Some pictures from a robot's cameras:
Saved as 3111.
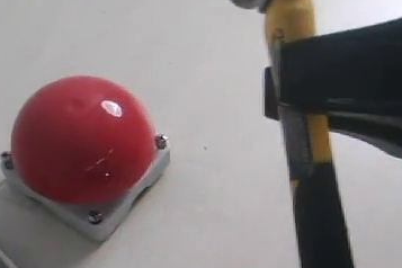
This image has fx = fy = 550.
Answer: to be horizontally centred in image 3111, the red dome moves right.
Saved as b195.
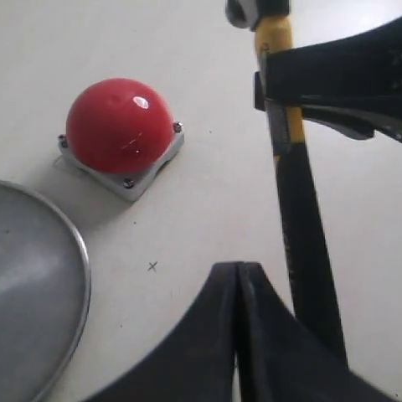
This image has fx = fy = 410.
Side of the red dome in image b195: left.
